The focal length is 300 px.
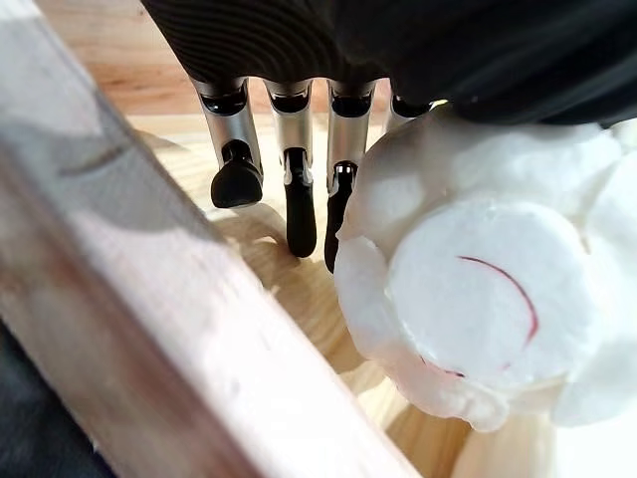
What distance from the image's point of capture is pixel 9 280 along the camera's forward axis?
8.8 cm

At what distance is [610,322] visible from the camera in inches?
2.63

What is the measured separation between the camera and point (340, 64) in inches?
3.74

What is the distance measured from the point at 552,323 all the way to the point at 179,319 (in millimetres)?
89

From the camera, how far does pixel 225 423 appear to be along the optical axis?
0.07 m

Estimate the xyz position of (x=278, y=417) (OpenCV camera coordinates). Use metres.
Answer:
(-0.012, 0.041, 0.073)

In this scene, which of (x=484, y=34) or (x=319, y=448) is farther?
(x=319, y=448)

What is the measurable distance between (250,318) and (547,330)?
75 millimetres

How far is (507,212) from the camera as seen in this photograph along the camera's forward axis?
6.9 cm

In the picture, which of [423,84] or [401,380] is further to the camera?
[401,380]

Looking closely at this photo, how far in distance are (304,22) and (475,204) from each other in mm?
65

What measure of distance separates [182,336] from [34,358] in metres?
0.07

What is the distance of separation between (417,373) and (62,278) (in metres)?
0.10

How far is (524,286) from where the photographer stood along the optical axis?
0.238 feet

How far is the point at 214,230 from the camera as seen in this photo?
8.9 cm

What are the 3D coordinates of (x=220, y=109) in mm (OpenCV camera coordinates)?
(-44, -57, 124)

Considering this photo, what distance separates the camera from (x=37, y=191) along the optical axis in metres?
0.07

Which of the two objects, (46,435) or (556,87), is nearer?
(556,87)

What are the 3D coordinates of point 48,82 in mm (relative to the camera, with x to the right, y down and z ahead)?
(-75, -44, 79)

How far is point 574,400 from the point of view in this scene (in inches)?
3.03

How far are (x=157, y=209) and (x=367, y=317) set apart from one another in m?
0.07
